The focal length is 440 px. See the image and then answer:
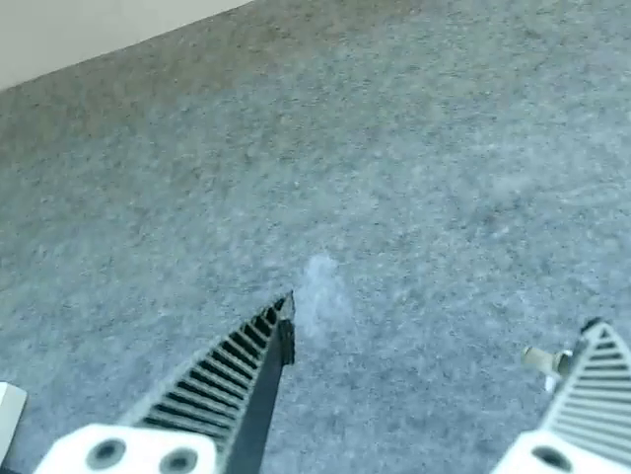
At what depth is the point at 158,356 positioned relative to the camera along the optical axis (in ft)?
0.846

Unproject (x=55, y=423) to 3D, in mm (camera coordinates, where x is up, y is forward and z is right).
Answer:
(-105, 252, -147)

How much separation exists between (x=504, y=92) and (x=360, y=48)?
4.54 inches

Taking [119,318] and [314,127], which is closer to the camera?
[119,318]

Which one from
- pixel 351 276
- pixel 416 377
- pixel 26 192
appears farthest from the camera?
pixel 26 192

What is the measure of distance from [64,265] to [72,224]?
33mm

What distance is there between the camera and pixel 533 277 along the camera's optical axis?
0.766ft

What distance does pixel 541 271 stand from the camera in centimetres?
23.5

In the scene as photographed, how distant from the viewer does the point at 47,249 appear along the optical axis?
0.318 meters

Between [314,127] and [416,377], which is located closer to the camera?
[416,377]

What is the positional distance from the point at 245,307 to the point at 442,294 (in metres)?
0.111

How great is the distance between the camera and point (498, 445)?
201 millimetres

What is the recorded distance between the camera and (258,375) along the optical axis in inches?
3.91

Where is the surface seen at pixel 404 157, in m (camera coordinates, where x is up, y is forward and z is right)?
(0.051, 0.288, 0.058)

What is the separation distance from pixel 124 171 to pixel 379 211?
0.198 meters

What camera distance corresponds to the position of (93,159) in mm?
353

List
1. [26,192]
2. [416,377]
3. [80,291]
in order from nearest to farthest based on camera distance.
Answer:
[416,377] → [80,291] → [26,192]

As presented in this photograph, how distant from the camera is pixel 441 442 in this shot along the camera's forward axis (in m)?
0.206

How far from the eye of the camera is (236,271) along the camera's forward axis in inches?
10.79

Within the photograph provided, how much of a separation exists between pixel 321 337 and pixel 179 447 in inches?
6.79

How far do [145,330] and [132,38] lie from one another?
305 mm

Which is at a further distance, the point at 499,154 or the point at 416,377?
the point at 499,154

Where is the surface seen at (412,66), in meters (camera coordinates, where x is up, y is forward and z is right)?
(0.124, 0.326, 0.071)
